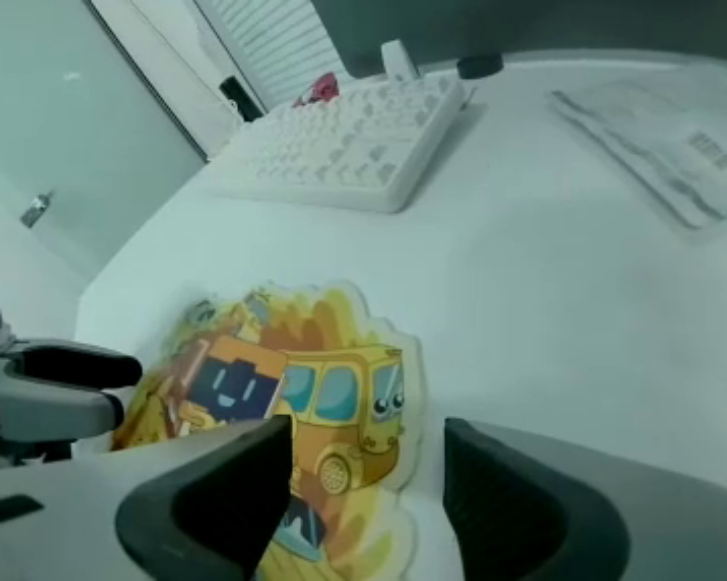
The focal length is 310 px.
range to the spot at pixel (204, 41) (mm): 1315
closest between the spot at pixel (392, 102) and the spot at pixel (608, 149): spot at pixel (608, 149)
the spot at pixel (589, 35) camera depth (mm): 195
